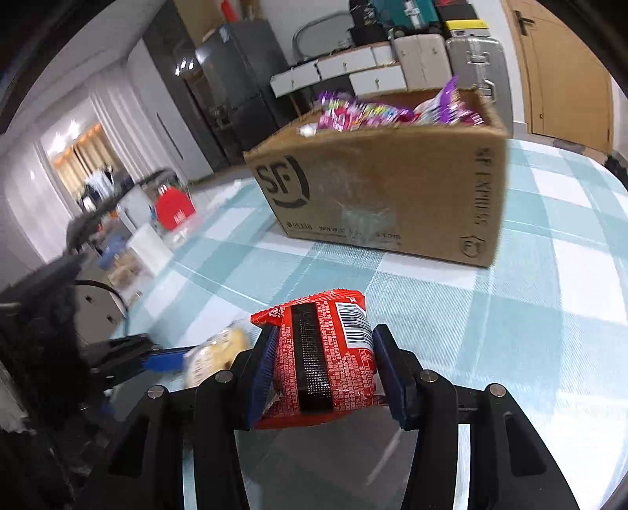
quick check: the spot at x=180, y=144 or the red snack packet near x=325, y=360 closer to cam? The red snack packet near x=325, y=360
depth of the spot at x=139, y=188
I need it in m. 0.735m
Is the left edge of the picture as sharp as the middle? No, the left edge is blurrier than the middle.
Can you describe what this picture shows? Black gripper fingers hold a red packet over a checked tablecloth, with a cardboard box of shiny wrapped items behind it and a room with suitcases in the background.
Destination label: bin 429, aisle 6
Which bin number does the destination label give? Bin 429
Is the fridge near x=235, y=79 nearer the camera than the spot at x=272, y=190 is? No
